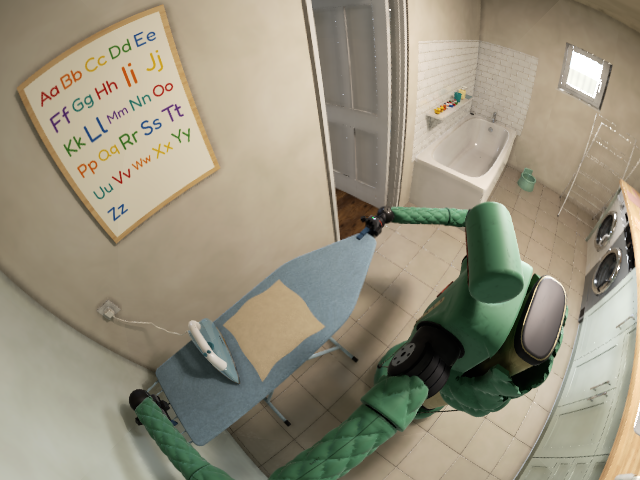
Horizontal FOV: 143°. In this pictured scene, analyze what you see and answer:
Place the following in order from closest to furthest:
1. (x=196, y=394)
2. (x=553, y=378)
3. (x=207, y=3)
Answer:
(x=207, y=3), (x=196, y=394), (x=553, y=378)

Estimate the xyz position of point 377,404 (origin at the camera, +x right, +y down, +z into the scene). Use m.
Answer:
(0.125, 0.357, 0.470)

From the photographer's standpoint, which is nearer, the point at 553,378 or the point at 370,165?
the point at 553,378

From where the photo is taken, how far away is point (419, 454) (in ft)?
3.700

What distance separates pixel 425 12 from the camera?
3.998ft

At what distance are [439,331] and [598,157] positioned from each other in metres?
3.470

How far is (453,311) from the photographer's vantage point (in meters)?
0.522

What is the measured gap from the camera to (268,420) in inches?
55.14

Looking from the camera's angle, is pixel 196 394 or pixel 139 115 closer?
pixel 139 115

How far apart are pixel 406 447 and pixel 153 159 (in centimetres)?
197.3

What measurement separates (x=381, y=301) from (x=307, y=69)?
5.338ft

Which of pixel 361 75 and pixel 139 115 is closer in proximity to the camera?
pixel 139 115

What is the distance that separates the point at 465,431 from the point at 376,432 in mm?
1374

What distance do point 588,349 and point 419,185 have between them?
6.874ft

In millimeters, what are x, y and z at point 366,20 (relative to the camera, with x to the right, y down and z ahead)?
(317, -1498, 1285)

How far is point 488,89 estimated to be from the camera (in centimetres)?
240.1

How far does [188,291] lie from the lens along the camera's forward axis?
111.8 cm

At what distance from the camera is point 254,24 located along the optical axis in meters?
0.686

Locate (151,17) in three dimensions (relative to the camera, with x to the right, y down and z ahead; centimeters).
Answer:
(-49.7, -65.7, 43.5)

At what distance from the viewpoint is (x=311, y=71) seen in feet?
3.218

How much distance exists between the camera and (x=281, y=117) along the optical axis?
3.341 feet

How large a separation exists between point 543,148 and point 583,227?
113.0cm

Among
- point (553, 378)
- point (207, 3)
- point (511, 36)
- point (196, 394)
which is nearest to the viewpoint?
point (207, 3)
